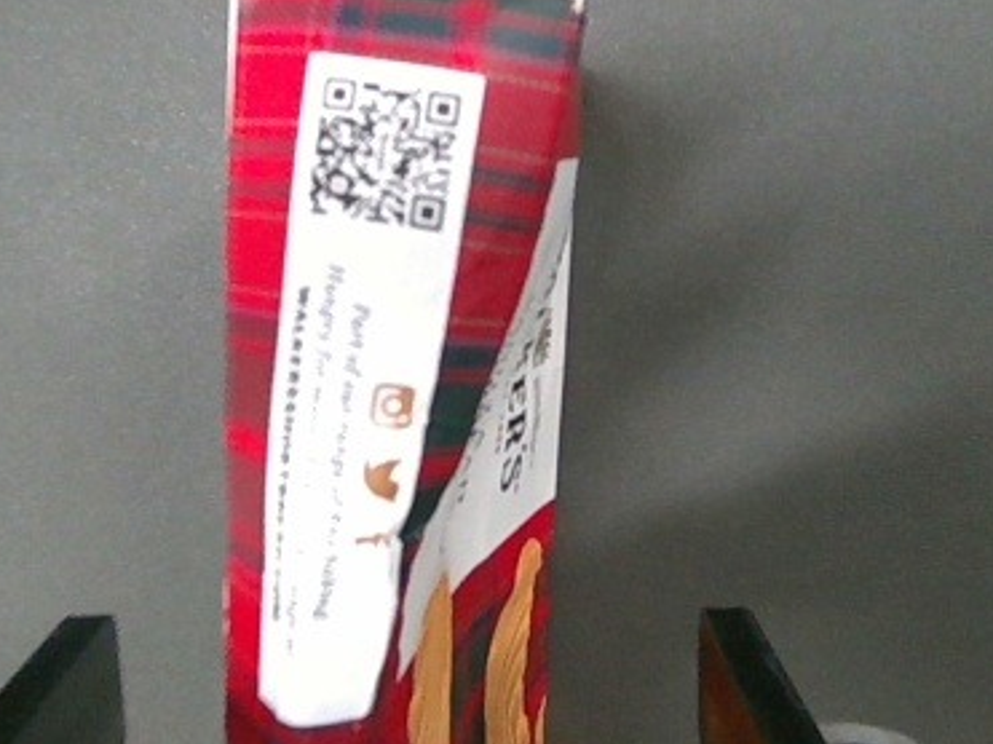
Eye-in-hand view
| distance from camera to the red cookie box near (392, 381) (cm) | 11.2 |
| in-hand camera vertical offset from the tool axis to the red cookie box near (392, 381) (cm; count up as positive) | 5.1 |
